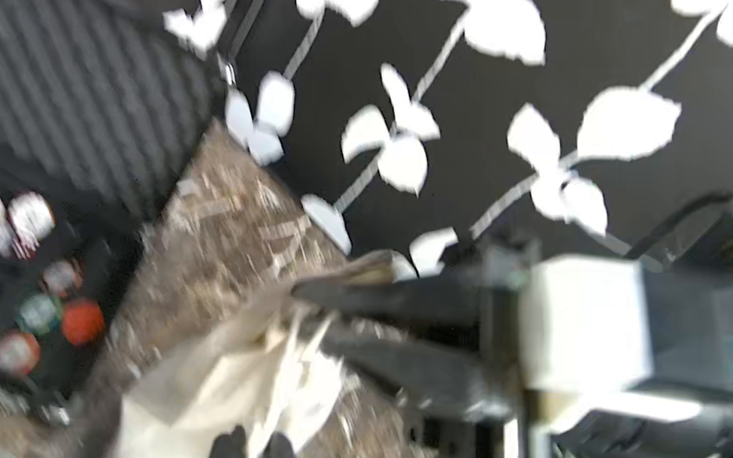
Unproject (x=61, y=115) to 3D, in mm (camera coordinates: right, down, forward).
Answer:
(-312, -108, 456)

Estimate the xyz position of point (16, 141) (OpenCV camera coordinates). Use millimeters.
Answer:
(-372, -85, 466)

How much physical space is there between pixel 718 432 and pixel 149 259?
1.627ft

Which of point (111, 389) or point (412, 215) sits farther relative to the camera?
point (412, 215)

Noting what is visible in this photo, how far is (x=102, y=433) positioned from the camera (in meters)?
0.417

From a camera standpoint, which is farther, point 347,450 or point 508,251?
point 347,450

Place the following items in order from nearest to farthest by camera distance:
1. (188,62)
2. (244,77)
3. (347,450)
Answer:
(188,62) → (347,450) → (244,77)

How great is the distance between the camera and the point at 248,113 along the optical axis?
902 millimetres

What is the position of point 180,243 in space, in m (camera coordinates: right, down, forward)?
(-0.235, 0.017, 0.605)

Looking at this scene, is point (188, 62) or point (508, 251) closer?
point (508, 251)

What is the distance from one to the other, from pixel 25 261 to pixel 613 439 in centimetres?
46.8

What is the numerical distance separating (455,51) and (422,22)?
0.061 m

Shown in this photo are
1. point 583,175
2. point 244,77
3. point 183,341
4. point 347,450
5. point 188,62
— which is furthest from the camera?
point 244,77

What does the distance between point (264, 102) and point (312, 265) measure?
12.30 inches

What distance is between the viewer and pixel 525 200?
0.764 meters

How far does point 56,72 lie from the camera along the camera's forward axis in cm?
43.3

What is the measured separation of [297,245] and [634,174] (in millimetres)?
434

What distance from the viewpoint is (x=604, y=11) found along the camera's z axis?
0.659m

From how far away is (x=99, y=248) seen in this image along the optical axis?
501 mm

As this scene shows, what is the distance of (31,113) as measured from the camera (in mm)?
451

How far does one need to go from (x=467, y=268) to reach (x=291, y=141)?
69.0 cm

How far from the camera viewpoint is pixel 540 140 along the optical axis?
28.85 inches

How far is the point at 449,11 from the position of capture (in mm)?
719
